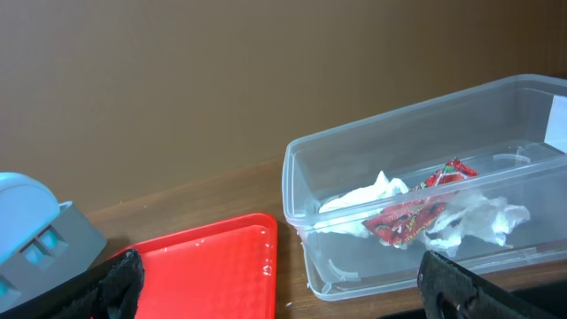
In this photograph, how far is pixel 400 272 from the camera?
0.926ft

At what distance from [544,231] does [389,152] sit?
0.612 feet

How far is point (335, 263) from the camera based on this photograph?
28.3cm

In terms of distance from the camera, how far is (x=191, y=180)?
669 mm

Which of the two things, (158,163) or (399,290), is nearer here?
(399,290)

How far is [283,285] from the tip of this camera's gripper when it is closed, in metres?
0.254

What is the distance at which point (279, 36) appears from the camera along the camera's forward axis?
0.530 metres

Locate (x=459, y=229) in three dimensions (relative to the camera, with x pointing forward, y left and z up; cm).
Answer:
(26.8, -16.8, -6.7)

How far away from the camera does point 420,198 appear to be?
22.9cm

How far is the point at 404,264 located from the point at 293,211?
0.397 feet

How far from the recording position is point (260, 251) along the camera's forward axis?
0.382m

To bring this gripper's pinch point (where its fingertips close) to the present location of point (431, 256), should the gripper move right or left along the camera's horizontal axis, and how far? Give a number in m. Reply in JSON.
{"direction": "right", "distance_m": 0.047}

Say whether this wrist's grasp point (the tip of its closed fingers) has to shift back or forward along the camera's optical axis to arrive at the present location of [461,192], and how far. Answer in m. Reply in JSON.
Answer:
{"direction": "forward", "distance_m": 0.132}

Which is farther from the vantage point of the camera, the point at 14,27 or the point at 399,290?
the point at 14,27

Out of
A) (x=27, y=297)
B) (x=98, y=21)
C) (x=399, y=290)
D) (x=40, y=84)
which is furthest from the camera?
(x=40, y=84)

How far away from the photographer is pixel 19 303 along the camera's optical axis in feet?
1.272

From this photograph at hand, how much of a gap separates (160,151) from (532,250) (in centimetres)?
63.2

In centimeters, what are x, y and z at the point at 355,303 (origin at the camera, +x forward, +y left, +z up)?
(27.8, -7.3, -14.1)

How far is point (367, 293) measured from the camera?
0.917 feet

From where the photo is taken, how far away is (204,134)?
618mm

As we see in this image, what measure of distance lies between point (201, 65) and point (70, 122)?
0.321m

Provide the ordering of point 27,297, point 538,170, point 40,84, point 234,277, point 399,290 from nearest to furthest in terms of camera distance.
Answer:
point 538,170, point 399,290, point 234,277, point 27,297, point 40,84

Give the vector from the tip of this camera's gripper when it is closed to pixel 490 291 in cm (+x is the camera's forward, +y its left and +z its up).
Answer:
(-2.9, -4.9, 0.4)

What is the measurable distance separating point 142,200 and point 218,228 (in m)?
0.316

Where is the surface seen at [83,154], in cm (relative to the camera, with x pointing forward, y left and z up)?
(64.5, 44.6, 0.9)

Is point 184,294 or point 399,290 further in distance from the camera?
point 184,294

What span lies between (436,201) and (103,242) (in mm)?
563
